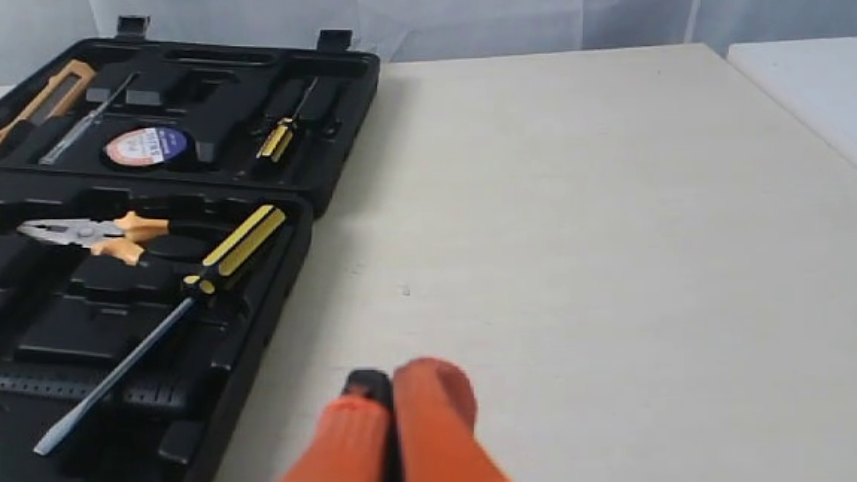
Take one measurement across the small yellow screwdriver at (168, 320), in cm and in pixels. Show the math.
Physical size ~ 17.8 cm
Endpoints: (36, 453), (279, 210)
Size in the image = sqrt((279 - 36)**2 + (453 - 210)**2) = 344 px
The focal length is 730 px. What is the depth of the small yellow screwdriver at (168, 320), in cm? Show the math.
Distance = focal length * physical size / size in the image = 730 * 17.8 / 344 = 37.8 cm
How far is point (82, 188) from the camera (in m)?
0.465
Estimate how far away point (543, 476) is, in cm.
31.8
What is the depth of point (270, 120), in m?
0.569
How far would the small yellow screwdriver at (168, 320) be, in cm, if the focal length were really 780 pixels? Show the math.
Distance = focal length * physical size / size in the image = 780 * 17.8 / 344 = 40.4 cm
